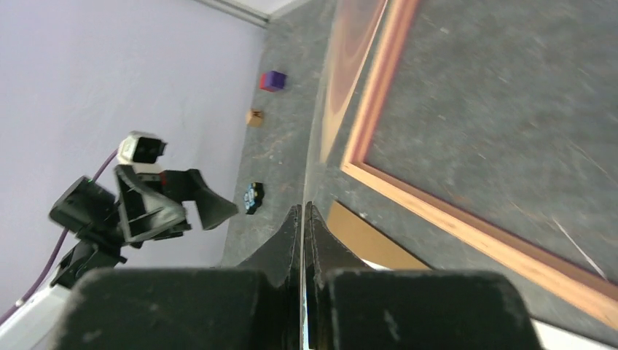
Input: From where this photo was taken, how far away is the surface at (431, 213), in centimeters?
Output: ~30.3 centimeters
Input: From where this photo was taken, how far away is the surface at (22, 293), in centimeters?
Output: ~71.9 centimeters
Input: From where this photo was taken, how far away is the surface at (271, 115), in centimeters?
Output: ~70.1 centimeters
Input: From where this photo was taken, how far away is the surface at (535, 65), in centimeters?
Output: ~25.8 centimeters
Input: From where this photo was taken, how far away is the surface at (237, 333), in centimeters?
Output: ~3.0 centimeters
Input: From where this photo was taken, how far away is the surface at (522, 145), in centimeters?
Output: ~25.9 centimeters
